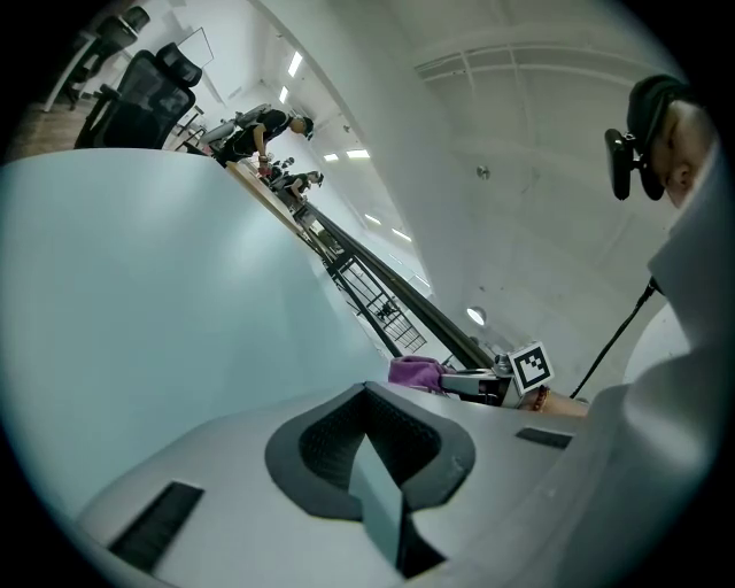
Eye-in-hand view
Input: From where the camera sits, does the point at <503, 341> lie nearer than the point at <423, 217>? Return a boolean.
Output: False
Input: What depth does the camera see the point at <239, 304> at?
Output: 22 centimeters
Input: How far does the point at <508, 157> lie from the point of view of this shot?
Output: 176 centimeters
Input: In this picture, how far from the camera is the point at <439, 155>?
Output: 235 centimeters
Input: Give the depth of the point at <482, 281> relative to the camera.
Output: 399 centimeters
Input: If I'm looking through this camera, how far away is the point at <445, 222>?
Output: 347 centimeters
Input: Work out how far the point at <445, 222> is from the point at <239, 304>.
Output: 408 centimeters
Input: In the actual world, the point at <439, 155> is how far from the point at <482, 281>?
Output: 315 centimeters
